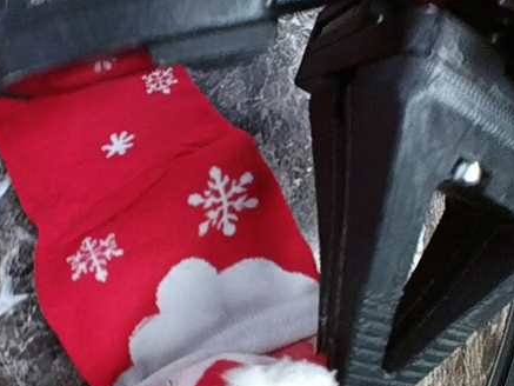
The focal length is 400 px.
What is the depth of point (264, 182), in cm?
12.8
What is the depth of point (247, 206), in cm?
12.5
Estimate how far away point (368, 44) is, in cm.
6.8
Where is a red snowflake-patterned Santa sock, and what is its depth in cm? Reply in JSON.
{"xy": [177, 271], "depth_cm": 11.6}
